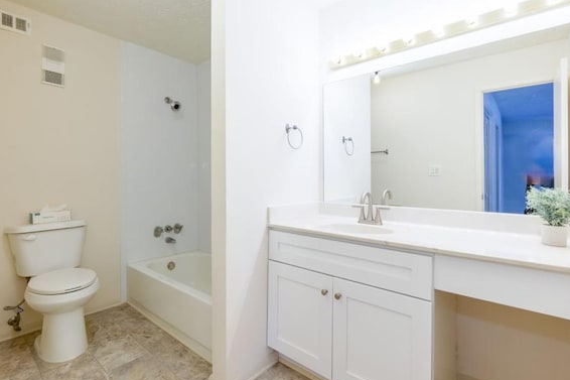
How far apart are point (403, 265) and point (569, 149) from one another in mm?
949

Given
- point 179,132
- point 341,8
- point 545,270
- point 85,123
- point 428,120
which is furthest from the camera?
point 179,132

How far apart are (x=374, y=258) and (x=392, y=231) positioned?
34cm

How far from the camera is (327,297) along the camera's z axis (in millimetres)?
1454

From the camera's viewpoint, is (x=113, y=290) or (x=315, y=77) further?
(x=113, y=290)

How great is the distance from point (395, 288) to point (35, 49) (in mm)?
2840

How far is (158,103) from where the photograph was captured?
281cm

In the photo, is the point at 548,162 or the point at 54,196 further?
the point at 54,196

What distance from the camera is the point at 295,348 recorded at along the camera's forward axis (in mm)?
1589

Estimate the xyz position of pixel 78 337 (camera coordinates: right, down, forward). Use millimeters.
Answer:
(-1301, 922, 1884)

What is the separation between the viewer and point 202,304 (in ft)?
6.09

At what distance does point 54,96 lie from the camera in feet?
7.29

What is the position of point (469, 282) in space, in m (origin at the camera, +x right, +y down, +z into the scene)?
(0.67, 0.34, 1.06)

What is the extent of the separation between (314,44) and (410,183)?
3.89ft

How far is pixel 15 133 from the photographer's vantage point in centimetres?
206

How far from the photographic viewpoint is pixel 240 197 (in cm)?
156

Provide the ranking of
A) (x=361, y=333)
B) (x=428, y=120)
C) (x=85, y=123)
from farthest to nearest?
(x=85, y=123) → (x=428, y=120) → (x=361, y=333)

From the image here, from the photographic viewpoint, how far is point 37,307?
69.5 inches

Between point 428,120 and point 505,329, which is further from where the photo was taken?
point 428,120

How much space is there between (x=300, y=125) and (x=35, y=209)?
202cm

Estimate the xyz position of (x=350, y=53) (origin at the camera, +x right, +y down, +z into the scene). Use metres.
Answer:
(0.45, -0.92, 1.93)

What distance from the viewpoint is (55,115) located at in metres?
2.23

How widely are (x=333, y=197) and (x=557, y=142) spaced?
122 cm
